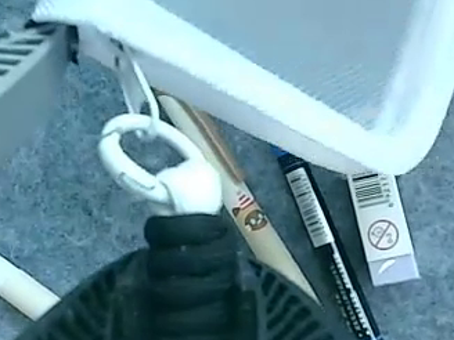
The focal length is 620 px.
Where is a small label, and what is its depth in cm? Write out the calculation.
Pixel: (299, 183)
Edge pixels: (294, 170), (325, 245)
Span in pixels = sqrt((325 - 294)^2 + (245 - 170)^2) = 81 px
Physical span ≈ 2.9 cm
Distance = focal length * physical span / span in pixels = 620 * 2.9 / 81 = 22.2 cm
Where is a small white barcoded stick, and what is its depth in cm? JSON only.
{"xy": [7, 279], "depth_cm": 23.9}
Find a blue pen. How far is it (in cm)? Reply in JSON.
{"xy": [352, 300], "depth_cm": 21.6}
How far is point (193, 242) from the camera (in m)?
0.118
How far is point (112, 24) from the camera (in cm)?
14.5
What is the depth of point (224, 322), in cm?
11.5
